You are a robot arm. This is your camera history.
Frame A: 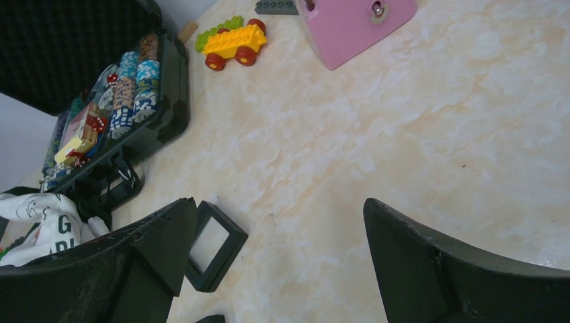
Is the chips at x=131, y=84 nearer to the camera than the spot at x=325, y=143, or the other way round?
The spot at x=325, y=143, by the look of it.
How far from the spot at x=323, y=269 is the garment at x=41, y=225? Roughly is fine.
Estimated: 420 mm.
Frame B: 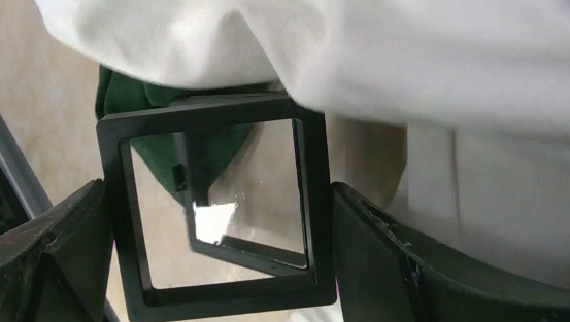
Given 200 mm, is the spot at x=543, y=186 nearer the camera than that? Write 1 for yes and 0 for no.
1
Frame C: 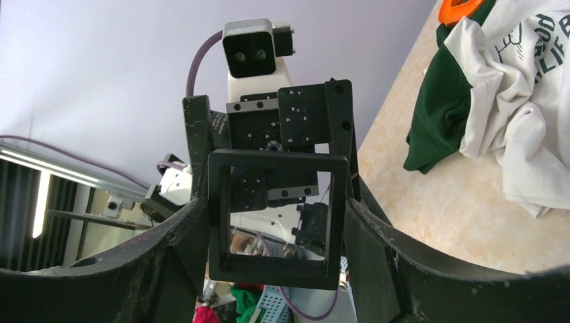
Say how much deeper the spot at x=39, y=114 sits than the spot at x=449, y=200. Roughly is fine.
The gap is 339 mm.
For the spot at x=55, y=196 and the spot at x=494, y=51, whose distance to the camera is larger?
The spot at x=55, y=196, it's more distant.
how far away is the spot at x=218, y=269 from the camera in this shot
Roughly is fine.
It's about 143 mm away.
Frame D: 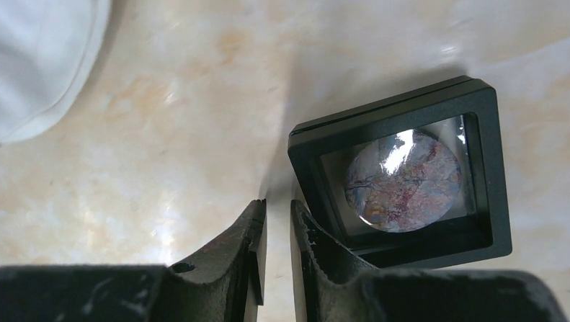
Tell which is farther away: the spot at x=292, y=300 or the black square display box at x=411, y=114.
The farther one is the spot at x=292, y=300.
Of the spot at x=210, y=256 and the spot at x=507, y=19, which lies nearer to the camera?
Going with the spot at x=210, y=256.
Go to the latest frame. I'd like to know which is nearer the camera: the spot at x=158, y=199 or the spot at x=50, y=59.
The spot at x=50, y=59 sits closer.
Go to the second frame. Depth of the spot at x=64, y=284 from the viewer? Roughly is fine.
About 95 mm.
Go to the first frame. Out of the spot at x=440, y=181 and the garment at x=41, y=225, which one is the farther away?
It would be the garment at x=41, y=225.
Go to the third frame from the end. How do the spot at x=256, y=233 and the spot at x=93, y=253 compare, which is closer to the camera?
The spot at x=93, y=253.
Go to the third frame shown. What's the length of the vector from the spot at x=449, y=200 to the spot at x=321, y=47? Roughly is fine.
My estimate is 489 mm.
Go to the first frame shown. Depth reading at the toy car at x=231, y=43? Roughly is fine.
It's 409 mm away.
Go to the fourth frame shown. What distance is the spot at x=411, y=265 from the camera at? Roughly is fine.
Its depth is about 130 mm.
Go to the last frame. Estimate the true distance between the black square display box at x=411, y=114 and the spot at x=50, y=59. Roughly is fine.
I get 152 mm.
